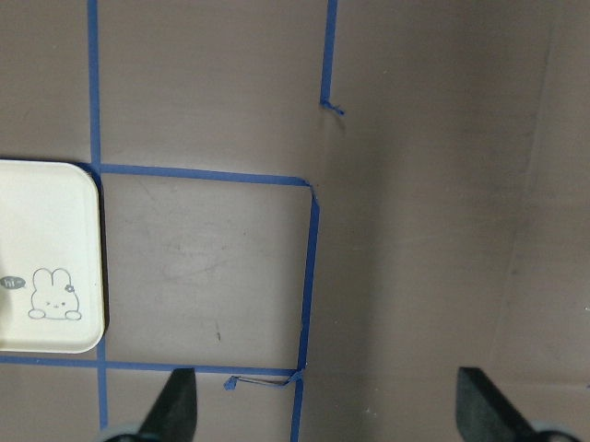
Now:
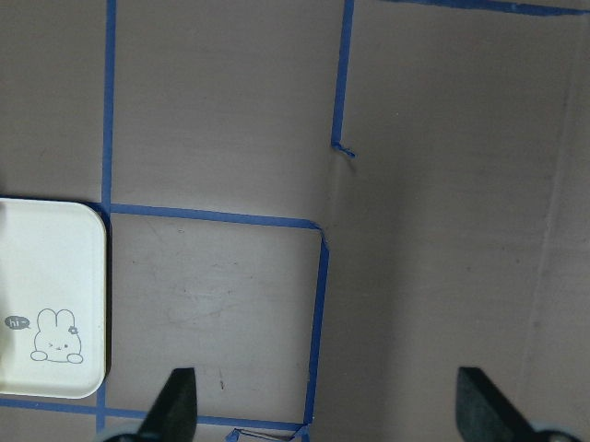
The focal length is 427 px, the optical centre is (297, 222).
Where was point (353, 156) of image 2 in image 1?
[342, 113]
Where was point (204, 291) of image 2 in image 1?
[198, 248]
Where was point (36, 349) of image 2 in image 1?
[33, 308]
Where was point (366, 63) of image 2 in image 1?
[355, 17]
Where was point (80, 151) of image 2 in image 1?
[67, 110]
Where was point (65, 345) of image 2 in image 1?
[63, 303]
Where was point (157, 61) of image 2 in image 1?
[142, 15]
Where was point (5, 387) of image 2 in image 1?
[4, 344]
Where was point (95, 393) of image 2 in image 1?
[95, 347]
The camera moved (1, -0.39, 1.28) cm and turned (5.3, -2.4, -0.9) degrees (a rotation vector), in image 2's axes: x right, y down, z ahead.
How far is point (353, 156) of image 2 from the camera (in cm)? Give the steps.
Match in image 1: (342, 113)
Lens distortion: small
With the camera's turn undone = (342, 113) rotated by (-5.3, 2.4, 0.9) degrees = (361, 155)
Parallax in x = 361 - 353 = 8 px, too small to triangulate
Depth by eye ≈ 45.3 cm
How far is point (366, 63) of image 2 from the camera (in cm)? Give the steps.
Match in image 1: (355, 17)
Lens distortion: small
With the camera's turn undone = (355, 17) rotated by (-5.3, 2.4, 0.9) degrees = (374, 64)
Parallax in x = 374 - 366 = 8 px, too small to triangulate
Depth by eye ≈ 44.0 cm
